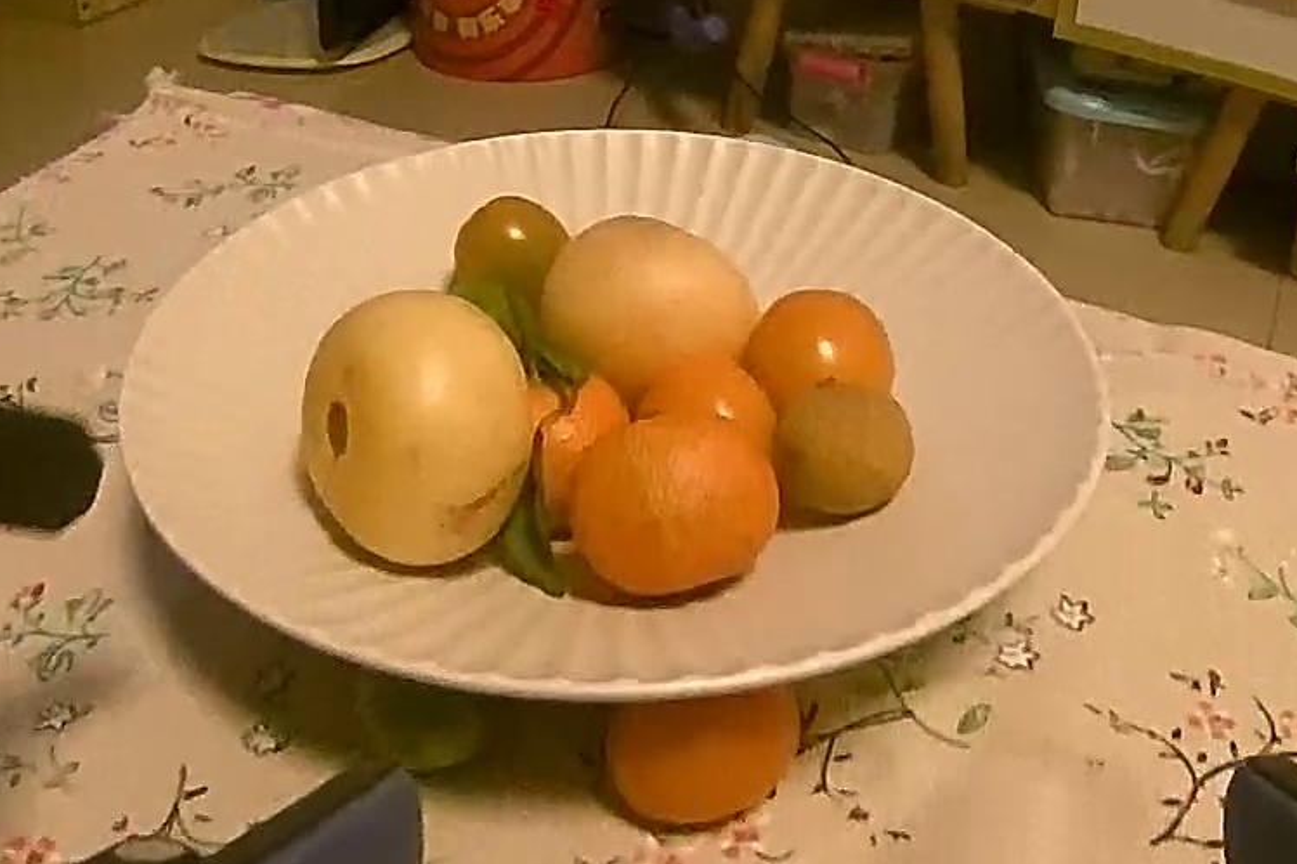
> If the pale round fruit at (413, 387) were shoved sideways into the orange fruit at (673, 497), which side of the pale round fruit at (413, 387) would take the hit, right or left, as the camera sees it?
right
> To put the pale round fruit at (413, 387) on the opposite side of the orange fruit at (673, 497) in the camera's view, should it be moved right or left?
right
